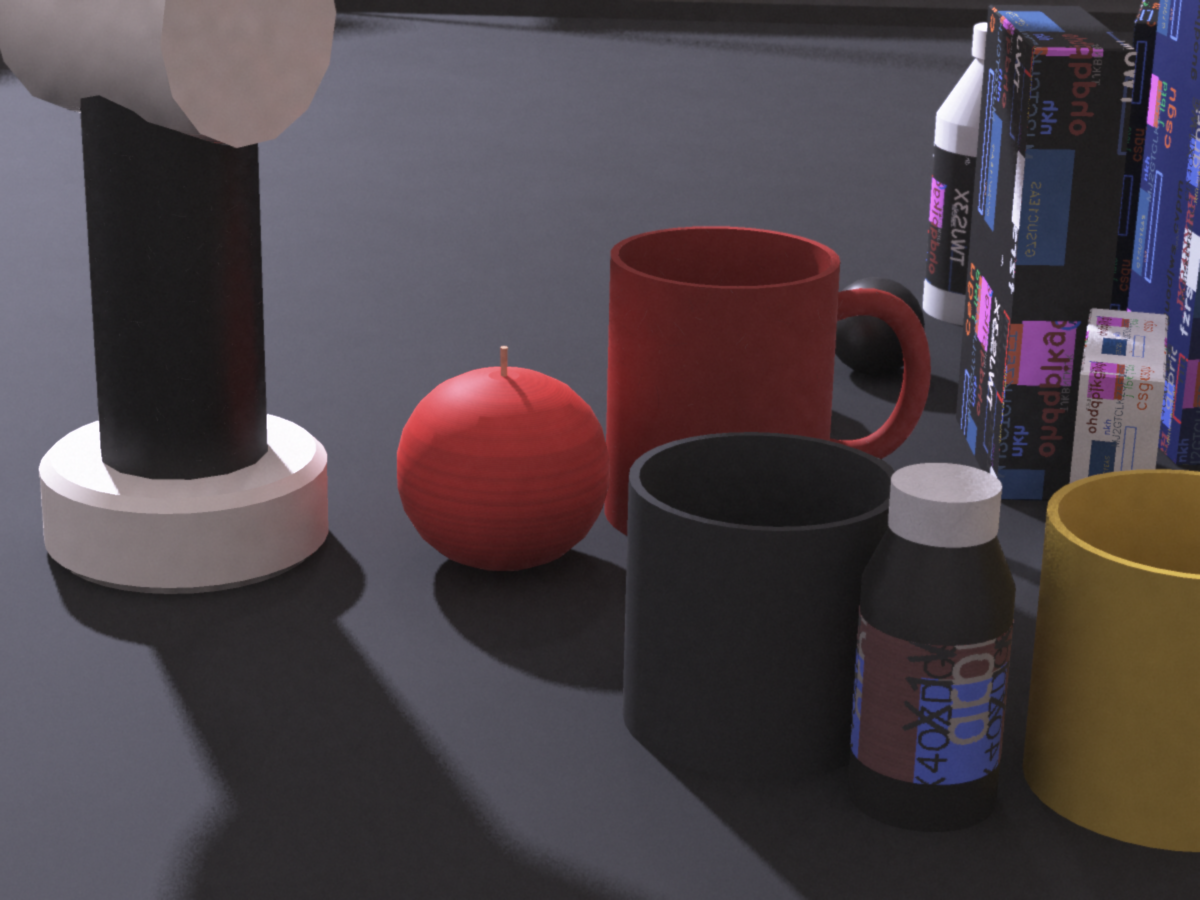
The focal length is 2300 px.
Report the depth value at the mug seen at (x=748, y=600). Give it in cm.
~64.9 centimetres
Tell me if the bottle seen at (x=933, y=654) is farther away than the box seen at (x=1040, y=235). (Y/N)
N
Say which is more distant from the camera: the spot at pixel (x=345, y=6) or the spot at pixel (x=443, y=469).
the spot at pixel (x=345, y=6)
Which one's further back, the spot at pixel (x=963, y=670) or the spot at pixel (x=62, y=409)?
the spot at pixel (x=62, y=409)
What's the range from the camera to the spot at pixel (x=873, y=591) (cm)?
~63.0 centimetres
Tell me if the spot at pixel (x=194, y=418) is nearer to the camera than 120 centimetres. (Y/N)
Y
